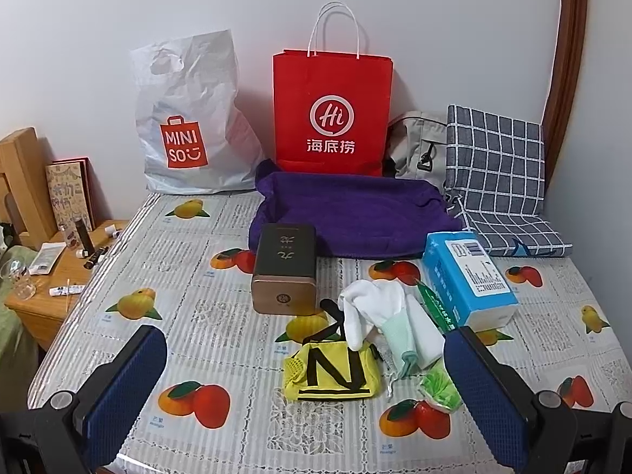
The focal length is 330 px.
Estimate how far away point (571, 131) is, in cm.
63.5
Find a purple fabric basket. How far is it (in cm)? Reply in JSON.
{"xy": [358, 215], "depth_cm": 61.7}
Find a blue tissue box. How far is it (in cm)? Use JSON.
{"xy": [475, 293], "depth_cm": 38.9}
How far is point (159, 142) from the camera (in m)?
0.577
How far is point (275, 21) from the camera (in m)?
0.608
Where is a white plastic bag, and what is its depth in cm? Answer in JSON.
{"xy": [198, 144], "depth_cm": 56.4}
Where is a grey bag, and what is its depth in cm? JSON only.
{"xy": [415, 135], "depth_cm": 65.4}
